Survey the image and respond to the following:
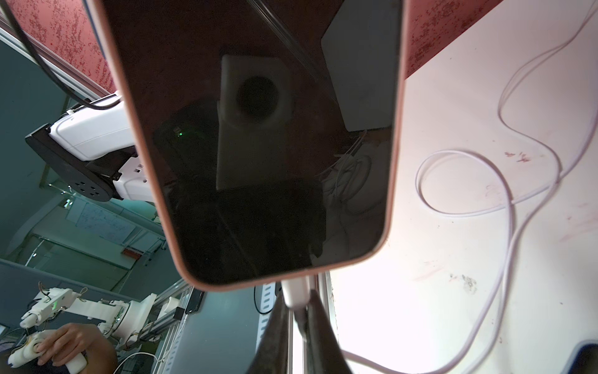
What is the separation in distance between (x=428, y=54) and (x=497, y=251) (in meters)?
0.478

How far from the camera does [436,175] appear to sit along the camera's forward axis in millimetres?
301

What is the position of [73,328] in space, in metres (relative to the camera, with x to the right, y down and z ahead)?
(-0.642, 0.394, 0.607)

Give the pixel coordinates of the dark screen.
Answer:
(258, 129)

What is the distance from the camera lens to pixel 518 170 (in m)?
0.235

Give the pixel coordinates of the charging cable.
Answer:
[508,258]

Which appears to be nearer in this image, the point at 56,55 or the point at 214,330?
the point at 214,330

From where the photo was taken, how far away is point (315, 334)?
7.0 cm

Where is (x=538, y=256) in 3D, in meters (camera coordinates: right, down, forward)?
(0.221, 0.063, 0.190)

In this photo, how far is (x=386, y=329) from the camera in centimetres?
24.4

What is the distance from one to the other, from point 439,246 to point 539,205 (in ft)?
0.317

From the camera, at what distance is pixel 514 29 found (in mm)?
338

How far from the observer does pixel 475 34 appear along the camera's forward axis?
396mm

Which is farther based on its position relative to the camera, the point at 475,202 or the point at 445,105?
the point at 445,105

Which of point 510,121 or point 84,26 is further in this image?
point 84,26

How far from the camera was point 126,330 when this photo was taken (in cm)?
74.9

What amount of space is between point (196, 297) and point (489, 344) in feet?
2.153

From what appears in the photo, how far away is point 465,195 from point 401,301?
0.145 meters

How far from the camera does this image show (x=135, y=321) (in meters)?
0.771
